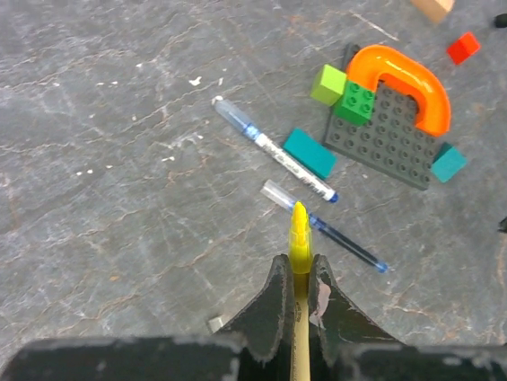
[request] If a tracker's offset is estimated x minus true x (rightward positive), and it put the estimate on the blue pen near [272, 190] when the truth was the orange arch, is the offset negative or positive? Format: JSON
[reply] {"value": "negative"}
[request] To shift a zoomed-in viewing window from the yellow pen near [301, 246] over to the orange arch, would the window move left or right? Format: JSON
[reply] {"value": "right"}
[request] Suppose a person claims the yellow pen near [301, 246] is closer to the lens than the orange arch. Is that person wrong or right? Format: JSON
[reply] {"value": "right"}
[request] If you pan a magnifier downward starting at the photo's top edge, which of the yellow pen near [301, 246] or the grey studded baseplate does it pass over first? Format: JSON
[reply] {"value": "the grey studded baseplate"}
[request] When shrinking the frame from the left edge only, which survives the crop longest, the grey studded baseplate or the yellow pen near [301, 246]? Format: JSON
[reply] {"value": "the grey studded baseplate"}
[request] Which of the yellow pen near [301, 246] or the grey studded baseplate could a straight wire from the camera reach using the shorter length? Format: JSON
[reply] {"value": "the yellow pen"}
